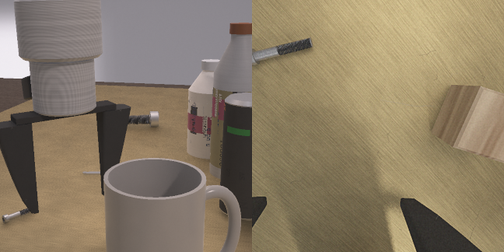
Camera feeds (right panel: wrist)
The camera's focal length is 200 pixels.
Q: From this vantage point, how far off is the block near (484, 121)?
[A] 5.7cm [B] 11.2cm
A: [B] 11.2cm
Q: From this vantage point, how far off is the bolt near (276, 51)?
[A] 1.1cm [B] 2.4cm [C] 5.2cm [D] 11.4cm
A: [D] 11.4cm
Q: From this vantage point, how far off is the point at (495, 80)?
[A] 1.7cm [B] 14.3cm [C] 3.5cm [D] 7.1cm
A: [B] 14.3cm
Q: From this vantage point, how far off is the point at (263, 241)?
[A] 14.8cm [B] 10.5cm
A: [A] 14.8cm
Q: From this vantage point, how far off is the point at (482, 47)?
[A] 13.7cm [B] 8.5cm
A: [A] 13.7cm
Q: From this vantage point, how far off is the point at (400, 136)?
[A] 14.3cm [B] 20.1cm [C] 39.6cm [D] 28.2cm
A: [A] 14.3cm
